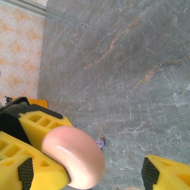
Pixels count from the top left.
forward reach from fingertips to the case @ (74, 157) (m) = 0.008
